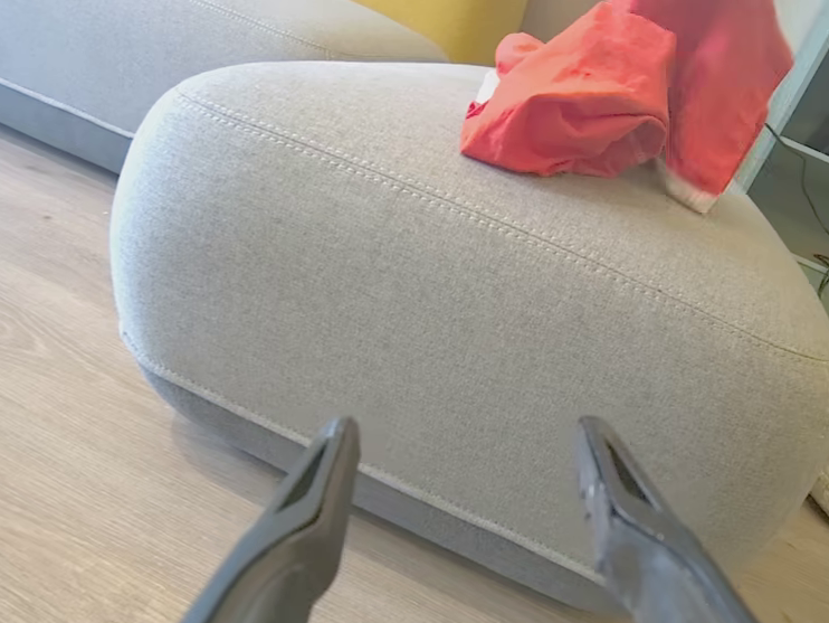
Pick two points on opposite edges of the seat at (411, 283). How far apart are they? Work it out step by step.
Real size ≈ 54.2 cm
Edges: (130, 148), (812, 477)
Size in the image = √((812 − 130)² + (477 − 148)²) = 757 px
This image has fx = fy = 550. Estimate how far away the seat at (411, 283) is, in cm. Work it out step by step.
Distance from the camera = focal length × real size ÷ size in the image = 550 × 54.2 ÷ 757 = 39.4 cm
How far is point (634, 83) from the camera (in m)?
0.348
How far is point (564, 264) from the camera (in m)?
0.347
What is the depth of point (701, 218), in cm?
41.4
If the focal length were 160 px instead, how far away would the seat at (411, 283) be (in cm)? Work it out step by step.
Distance from the camera = focal length × real size ÷ size in the image = 160 × 54.2 ÷ 757 = 11.5 cm
